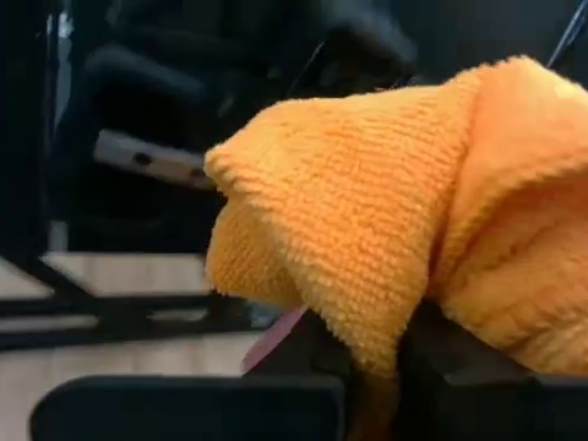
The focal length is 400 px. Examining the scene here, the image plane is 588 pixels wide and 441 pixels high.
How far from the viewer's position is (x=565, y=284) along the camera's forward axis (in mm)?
71

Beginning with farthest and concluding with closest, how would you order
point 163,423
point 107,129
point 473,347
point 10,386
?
point 10,386 → point 107,129 → point 473,347 → point 163,423

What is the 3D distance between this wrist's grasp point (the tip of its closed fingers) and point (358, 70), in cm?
11.8

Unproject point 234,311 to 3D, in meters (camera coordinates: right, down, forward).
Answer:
(-0.092, 0.143, 0.630)

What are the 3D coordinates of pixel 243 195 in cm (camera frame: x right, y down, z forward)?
(-1.0, -0.5, 8.3)

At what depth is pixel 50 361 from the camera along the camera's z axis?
488 millimetres

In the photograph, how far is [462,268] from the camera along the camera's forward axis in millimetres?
83

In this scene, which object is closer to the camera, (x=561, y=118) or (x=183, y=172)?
(x=561, y=118)

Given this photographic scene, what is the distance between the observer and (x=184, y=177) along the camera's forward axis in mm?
153

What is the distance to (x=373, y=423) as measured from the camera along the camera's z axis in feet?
0.25

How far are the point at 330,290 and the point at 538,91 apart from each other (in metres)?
0.06

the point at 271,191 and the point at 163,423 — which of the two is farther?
the point at 271,191

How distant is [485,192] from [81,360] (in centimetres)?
54.7

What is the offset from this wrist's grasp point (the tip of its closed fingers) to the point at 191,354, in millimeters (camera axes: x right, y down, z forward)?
(-158, 166, 447)

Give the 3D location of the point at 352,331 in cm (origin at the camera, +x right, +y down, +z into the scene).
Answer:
(1.0, 1.9, 6.8)

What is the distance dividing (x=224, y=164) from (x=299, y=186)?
0.02 meters

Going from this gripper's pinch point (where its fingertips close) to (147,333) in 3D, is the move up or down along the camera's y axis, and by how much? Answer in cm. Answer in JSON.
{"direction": "down", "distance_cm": 13.5}

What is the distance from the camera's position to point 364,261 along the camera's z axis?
76 mm

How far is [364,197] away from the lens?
0.08 metres

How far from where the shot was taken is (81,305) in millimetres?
549

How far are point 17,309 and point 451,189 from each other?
1.939 feet

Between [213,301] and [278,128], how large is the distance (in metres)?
0.56

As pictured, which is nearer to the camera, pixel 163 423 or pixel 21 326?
pixel 163 423

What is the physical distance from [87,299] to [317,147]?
0.57m

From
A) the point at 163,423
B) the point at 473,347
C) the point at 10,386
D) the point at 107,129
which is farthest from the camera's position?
the point at 10,386

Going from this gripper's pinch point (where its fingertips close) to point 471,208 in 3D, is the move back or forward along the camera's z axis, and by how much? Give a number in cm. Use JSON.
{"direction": "back", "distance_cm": 2.9}

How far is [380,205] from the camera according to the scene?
8.0 centimetres
